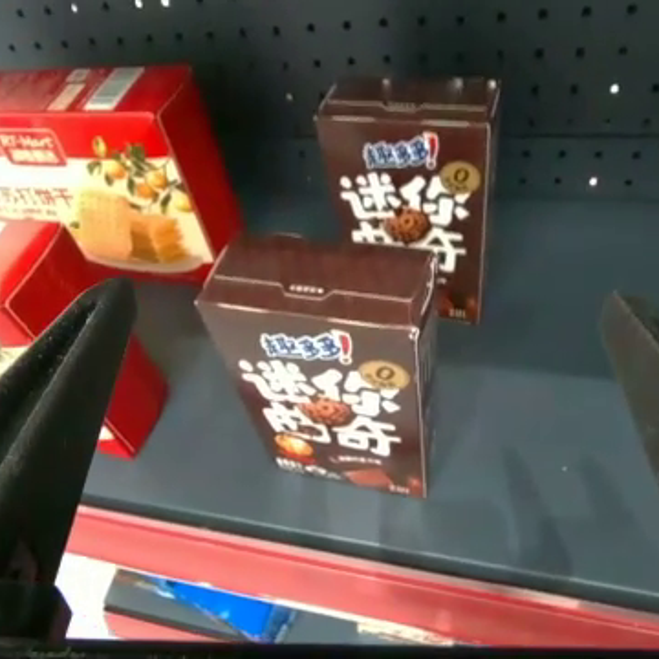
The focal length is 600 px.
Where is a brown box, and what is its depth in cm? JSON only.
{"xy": [330, 367], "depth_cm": 24.5}
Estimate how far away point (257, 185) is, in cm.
51.4
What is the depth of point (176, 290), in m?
0.463
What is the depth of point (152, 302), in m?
0.457
